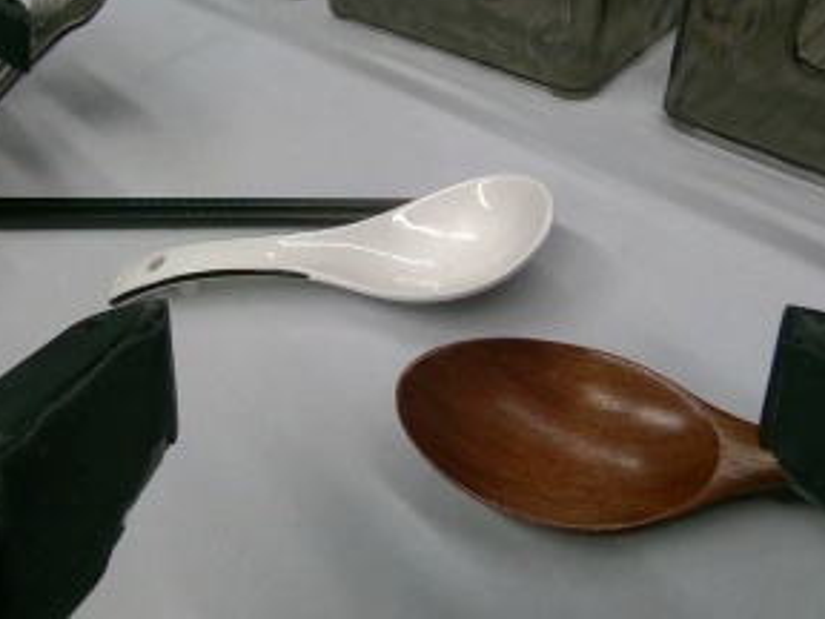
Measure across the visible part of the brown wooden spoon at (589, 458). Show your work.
Physical size ≈ 3.7 cm
Endpoints: (575, 530), (610, 355)
Apparent size = √((610 − 575)² + (530 − 355)²) = 178 px
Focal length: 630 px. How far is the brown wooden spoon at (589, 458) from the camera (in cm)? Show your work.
Distance from the camera = focal length × physical size ÷ apparent size = 630 × 3.7 ÷ 178 = 13.1 cm
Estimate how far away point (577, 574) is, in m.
0.119
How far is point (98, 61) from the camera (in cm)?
31.2
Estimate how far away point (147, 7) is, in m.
0.349
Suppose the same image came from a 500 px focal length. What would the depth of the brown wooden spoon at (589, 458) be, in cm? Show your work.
Distance from the camera = focal length × physical size ÷ apparent size = 500 × 3.7 ÷ 178 = 10.4 cm
